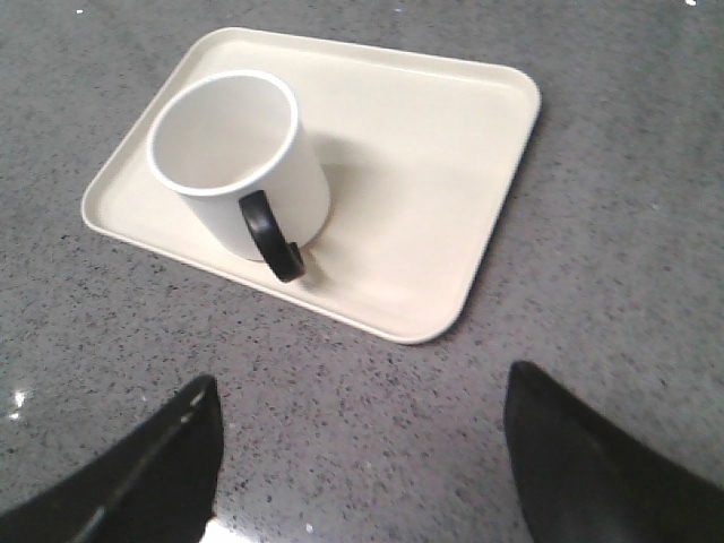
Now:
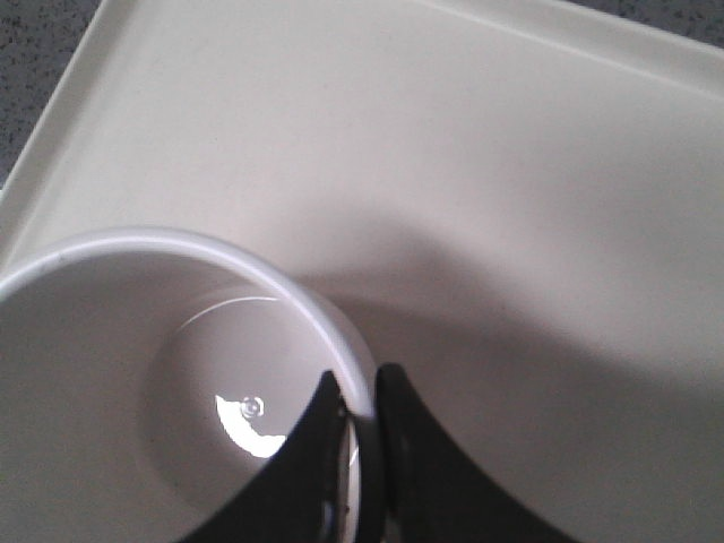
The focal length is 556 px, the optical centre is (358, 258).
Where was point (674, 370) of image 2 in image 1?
[438, 170]
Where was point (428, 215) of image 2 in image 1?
[338, 132]
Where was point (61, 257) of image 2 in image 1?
[211, 78]
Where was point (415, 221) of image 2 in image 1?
[333, 135]
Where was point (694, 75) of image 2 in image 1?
[442, 73]
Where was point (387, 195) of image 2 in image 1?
[320, 127]
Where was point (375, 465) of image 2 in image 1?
on the gripper
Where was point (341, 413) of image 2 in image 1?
on the gripper
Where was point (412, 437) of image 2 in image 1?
on the gripper
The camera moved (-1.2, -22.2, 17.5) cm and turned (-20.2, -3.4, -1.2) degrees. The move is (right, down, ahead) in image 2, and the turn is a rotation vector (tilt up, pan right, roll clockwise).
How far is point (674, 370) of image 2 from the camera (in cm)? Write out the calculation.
In image 1: (438, 170)
Lens distortion: small
Without the rotation = (438, 170) rotated by (20.2, 3.4, 1.2) degrees = (490, -53)
Shift in y = -53 - 370 = -423 px
Pixels from centre = -53 - 258 = -311 px
Depth = (focal length · move down - pixels from centre · move ahead) / shift = (556 · (-22.2) - (-311) · 17.5) / (-423) = (-12343.2 - (-5442.5)) / (-423) = -6900.7 / (-423) = 16.3 cm
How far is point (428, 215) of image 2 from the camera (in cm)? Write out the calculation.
In image 1: (338, 132)
Lens distortion: small
Without the rotation = (338, 132) rotated by (20.2, 3.4, 1.2) degrees = (376, -103)
Shift in y = -103 - 215 = -318 px
Pixels from centre = -103 - 258 = -361 px
Depth = (focal length · move down - pixels from centre · move ahead) / shift = (556 · (-22.2) - (-361) · 17.5) / (-318) = (-12343.2 - (-6317.5)) / (-318) = -6025.7 / (-318) = 18.9 cm
